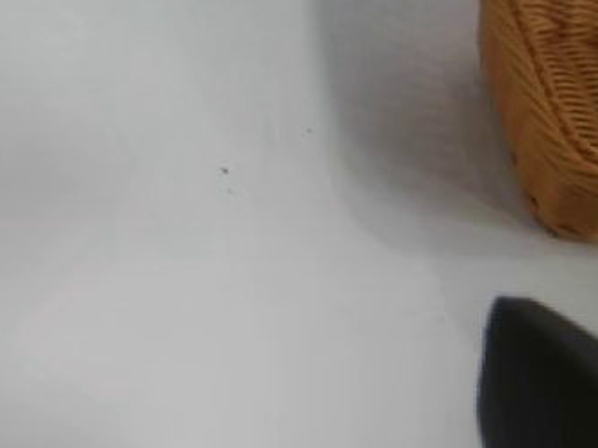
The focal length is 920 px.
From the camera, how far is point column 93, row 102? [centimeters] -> 47.2 centimeters, roughly.
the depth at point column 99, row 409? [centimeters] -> Point column 99, row 409 sits about 37.4 centimeters away.
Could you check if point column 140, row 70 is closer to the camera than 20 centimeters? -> No.
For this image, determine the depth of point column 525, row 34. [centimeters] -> It's 42.7 centimeters away.
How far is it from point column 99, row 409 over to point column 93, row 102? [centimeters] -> They're about 17.2 centimeters apart.
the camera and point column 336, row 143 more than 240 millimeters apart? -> Yes.
